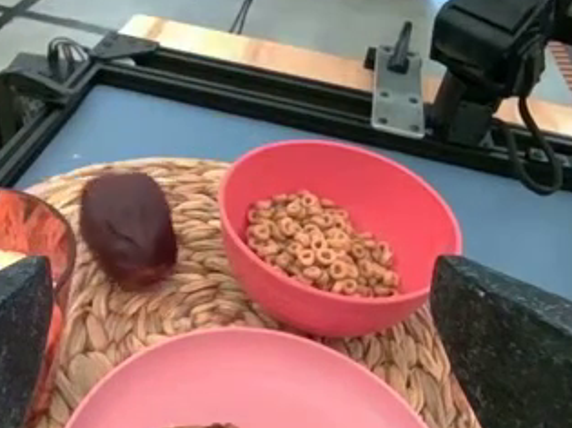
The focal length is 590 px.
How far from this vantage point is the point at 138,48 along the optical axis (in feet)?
2.016

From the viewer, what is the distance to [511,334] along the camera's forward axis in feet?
0.301

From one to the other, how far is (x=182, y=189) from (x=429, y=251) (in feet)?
0.640

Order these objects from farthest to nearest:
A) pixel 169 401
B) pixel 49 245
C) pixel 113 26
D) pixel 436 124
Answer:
pixel 113 26 → pixel 436 124 → pixel 169 401 → pixel 49 245

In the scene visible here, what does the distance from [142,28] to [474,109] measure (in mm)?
386

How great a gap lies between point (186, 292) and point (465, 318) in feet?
1.010

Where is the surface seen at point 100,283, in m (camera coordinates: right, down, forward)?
(-0.125, 0.047, 0.383)

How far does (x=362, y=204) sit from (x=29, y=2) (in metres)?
2.636

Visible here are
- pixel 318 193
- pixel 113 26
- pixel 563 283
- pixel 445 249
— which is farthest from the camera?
pixel 113 26

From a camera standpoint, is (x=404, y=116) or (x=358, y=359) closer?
(x=358, y=359)

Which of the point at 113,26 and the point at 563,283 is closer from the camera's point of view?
the point at 563,283

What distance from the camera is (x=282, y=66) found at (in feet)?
2.212

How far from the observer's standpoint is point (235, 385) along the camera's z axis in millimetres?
337

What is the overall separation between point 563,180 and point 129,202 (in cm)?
42.4

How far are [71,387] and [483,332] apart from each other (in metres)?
0.289

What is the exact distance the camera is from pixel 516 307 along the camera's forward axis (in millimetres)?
91

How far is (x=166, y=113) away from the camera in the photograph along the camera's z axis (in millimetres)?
563

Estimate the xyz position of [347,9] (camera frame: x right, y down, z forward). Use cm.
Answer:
(30.9, -105.7, 307.1)

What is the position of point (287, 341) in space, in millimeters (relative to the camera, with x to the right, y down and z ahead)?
(0, 73, 343)

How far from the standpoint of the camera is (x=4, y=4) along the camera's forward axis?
2489mm

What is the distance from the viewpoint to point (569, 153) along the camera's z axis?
24.64 inches

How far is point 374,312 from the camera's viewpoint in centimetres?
32.9

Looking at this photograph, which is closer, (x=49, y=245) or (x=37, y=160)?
(x=49, y=245)
